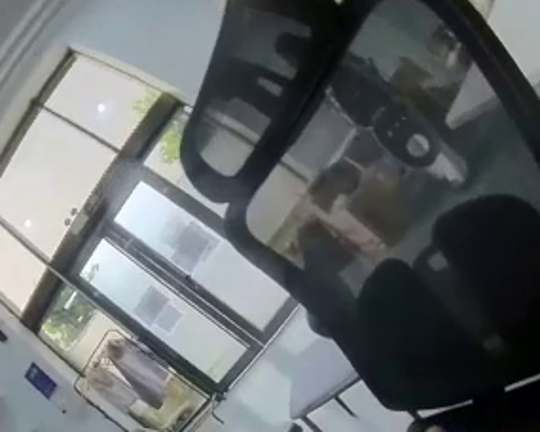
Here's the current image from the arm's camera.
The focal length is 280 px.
proximity winner the spot at (x=235, y=52) vs the spot at (x=127, y=218): the spot at (x=235, y=52)
camera-to-spot at (x=95, y=232) distance: 3.01 metres
the spot at (x=78, y=317) camera range: 2.80 metres
depth order the spot at (x=410, y=234) vs the spot at (x=48, y=228) - farther: the spot at (x=48, y=228)
Distance (the spot at (x=95, y=232), the spot at (x=48, y=228)): 0.73 metres
camera depth of the spot at (x=52, y=247): 2.92 metres
